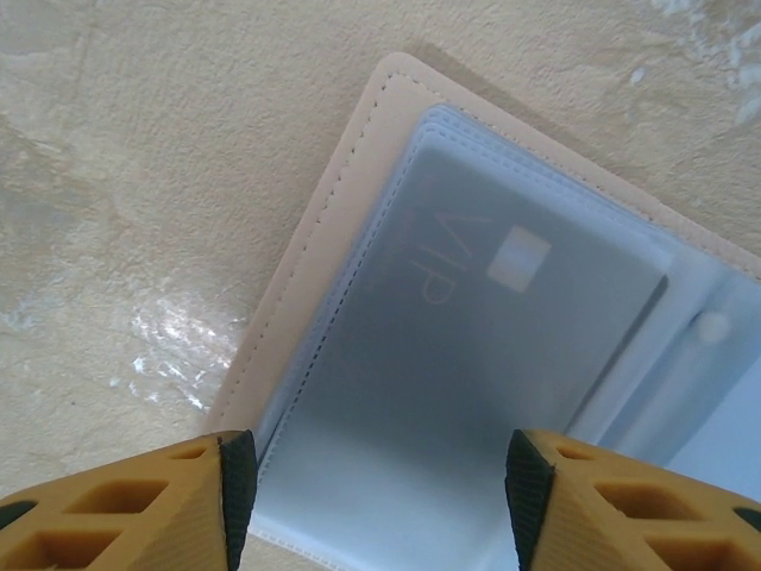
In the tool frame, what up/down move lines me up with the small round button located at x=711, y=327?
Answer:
It's 2.1 cm up.
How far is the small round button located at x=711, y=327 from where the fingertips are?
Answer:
7.2 cm, roughly.
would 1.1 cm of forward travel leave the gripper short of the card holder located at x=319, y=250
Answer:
yes
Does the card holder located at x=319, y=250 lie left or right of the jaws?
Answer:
Left, judging by the image.
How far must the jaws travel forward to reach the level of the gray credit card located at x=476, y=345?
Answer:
The gray credit card located at x=476, y=345: 1.5 cm.
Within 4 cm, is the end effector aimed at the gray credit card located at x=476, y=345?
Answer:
yes
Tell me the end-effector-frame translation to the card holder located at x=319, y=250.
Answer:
You'd move 1.3 cm left, 3.4 cm up and 2.3 cm forward.
